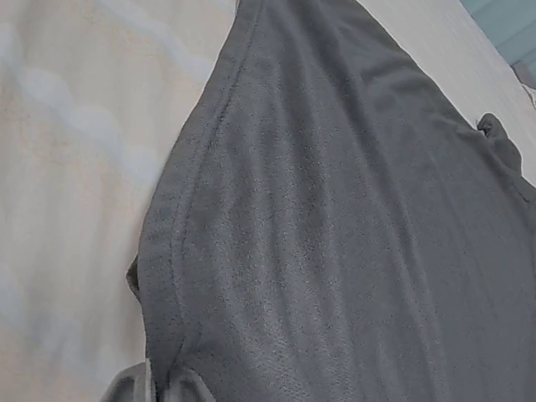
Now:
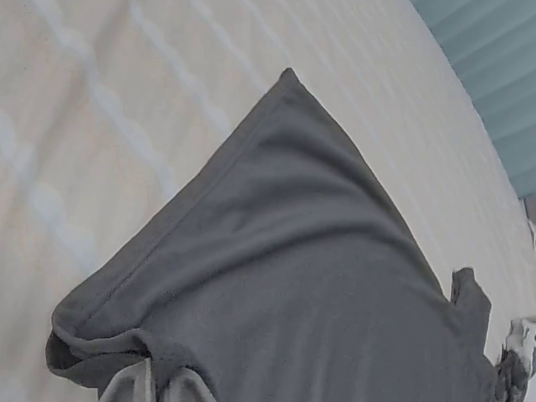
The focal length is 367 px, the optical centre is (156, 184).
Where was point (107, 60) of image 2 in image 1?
out of view
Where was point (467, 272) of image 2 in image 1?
[490, 118]
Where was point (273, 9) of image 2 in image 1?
out of view
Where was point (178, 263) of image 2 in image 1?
[218, 130]
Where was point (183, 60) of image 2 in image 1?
out of view
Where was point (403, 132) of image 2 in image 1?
[390, 1]
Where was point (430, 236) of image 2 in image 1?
[447, 96]
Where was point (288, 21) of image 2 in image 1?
out of view
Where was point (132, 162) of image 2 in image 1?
[131, 34]
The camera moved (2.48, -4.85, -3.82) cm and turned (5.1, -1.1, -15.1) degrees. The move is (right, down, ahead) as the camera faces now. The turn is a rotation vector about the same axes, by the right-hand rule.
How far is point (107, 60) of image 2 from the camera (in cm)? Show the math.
Same point in image 1: out of view, so can't triangulate
Estimated depth ≈ 24.6 cm
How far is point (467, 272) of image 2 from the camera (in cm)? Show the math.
Same point in image 1: (490, 118)
Lens distortion: too large to triangulate
Estimated depth ≈ 42.7 cm
